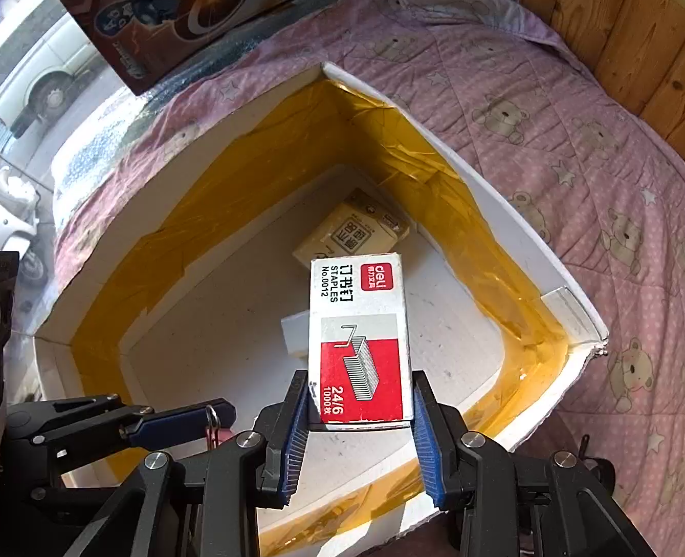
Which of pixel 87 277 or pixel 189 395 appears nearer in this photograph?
pixel 87 277

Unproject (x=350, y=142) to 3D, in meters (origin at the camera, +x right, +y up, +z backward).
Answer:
(0.005, 0.105, -0.228)

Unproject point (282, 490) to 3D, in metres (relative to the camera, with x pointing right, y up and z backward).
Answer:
(-0.015, -0.049, -0.061)

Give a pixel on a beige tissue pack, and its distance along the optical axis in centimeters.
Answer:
[355, 228], 23.8 centimeters

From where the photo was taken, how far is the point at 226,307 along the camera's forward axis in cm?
24.9

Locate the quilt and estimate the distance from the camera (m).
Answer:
(616, 189), 0.224 m

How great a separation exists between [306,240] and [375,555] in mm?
260

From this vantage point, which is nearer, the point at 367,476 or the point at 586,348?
the point at 586,348

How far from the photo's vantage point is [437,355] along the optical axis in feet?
0.714

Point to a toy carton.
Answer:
(181, 4)

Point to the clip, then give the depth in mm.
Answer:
[214,427], 114 mm

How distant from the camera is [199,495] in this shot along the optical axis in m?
0.060

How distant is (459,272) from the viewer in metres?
0.219

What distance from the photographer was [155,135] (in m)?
0.331

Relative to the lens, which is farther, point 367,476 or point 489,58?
point 489,58

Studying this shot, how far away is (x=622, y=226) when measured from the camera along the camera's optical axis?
0.213 m

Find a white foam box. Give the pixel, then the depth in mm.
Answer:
(572, 311), 113 mm

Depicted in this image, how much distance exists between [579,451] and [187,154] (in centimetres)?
35.7

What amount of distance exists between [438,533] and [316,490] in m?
0.103

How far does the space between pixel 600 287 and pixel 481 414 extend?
0.504ft

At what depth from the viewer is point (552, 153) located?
9.62 inches

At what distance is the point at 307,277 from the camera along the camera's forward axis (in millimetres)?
245
